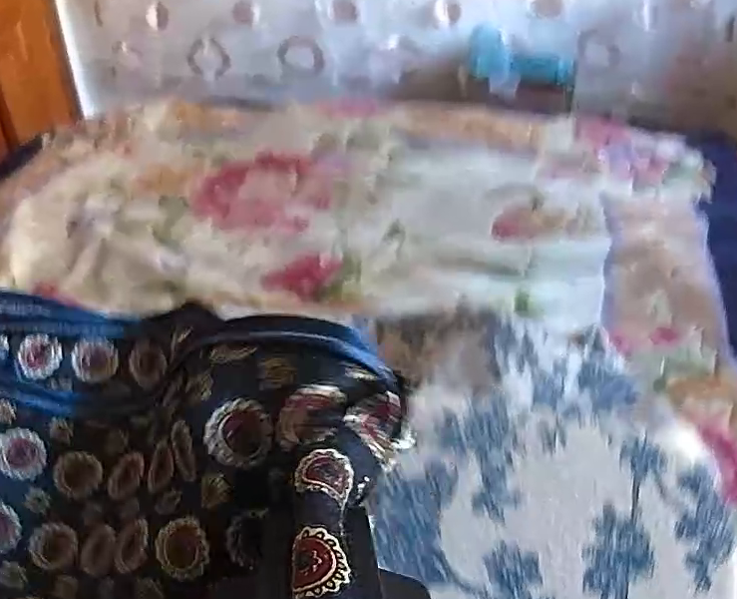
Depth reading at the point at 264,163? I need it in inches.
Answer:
42.5
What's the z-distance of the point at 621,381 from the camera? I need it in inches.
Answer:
18.6
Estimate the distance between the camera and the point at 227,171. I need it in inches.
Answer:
42.0
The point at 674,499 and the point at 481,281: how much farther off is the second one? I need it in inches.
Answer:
21.7
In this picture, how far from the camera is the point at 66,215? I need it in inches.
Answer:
37.9
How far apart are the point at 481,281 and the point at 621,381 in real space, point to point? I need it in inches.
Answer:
11.2
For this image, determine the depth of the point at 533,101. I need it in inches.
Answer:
61.3
